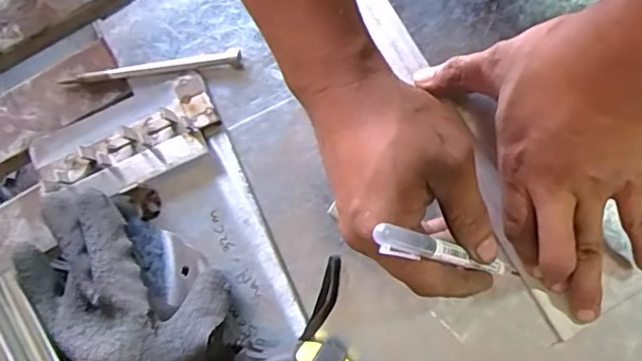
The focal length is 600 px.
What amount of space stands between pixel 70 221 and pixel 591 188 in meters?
0.34

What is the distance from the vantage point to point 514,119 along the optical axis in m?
0.36

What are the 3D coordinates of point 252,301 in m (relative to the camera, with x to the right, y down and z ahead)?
(-0.048, 0.085, 0.424)

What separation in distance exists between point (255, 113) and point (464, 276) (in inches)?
7.60

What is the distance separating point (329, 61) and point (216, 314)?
0.575 feet

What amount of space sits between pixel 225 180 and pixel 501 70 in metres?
0.21

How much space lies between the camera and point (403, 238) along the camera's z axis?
11.82 inches

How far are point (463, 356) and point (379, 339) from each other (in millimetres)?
60

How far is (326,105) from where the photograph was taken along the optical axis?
0.34 metres

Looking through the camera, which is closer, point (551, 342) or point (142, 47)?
point (551, 342)

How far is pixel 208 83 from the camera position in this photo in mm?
443

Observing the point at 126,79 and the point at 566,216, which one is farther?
the point at 126,79

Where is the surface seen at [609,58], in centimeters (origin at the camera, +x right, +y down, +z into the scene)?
(15.5, -6.5, 31.0)

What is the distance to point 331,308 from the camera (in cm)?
41.2

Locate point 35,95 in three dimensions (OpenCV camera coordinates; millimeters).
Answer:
(-214, -64, 461)

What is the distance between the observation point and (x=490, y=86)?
1.248ft

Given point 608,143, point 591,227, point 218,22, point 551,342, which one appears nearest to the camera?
point 608,143

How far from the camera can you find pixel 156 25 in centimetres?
45.6

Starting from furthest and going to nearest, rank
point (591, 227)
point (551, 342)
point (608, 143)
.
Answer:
1. point (551, 342)
2. point (591, 227)
3. point (608, 143)

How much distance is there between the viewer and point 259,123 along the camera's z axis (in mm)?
439

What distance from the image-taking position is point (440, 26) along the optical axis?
0.44 metres

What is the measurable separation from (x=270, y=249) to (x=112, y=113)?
0.507ft

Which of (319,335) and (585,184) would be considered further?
(319,335)
